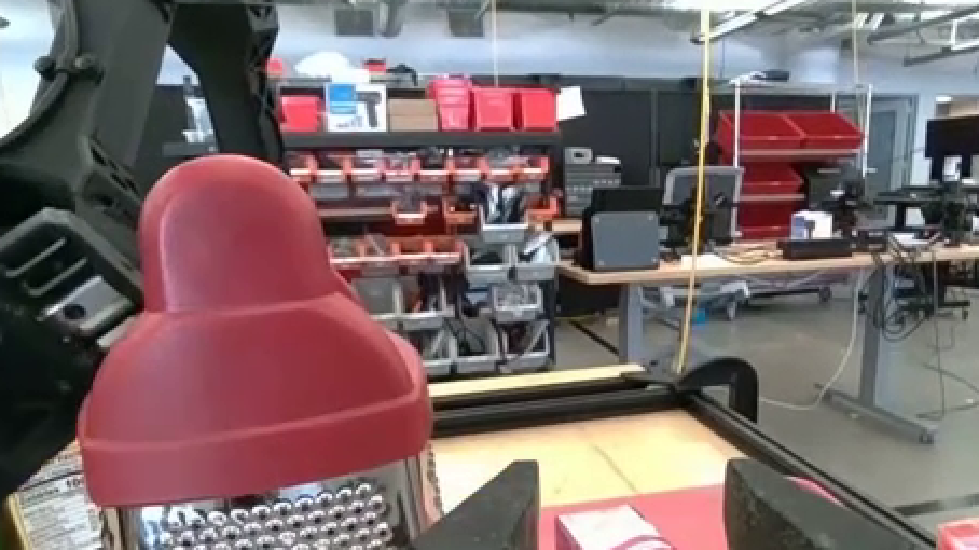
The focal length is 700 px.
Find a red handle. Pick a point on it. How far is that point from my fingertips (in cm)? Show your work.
Where the fingertips would meet: at (628, 485), depth ≈ 10.9 cm
Red handle: at (253, 333), depth ≈ 14.6 cm
Forward = object depth - fingertip depth = 14.6 - 10.9 = 3.7 cm
Right of the fingertips ≈ -7.6 cm
Down from the fingertips ≈ -2.6 cm
Distance = √(forward² + right² + down²) = √(3.7² + (-7.6)² + (-2.6)²) = 8.8 cm
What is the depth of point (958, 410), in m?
3.046
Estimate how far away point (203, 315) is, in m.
0.143
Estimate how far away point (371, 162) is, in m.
2.145
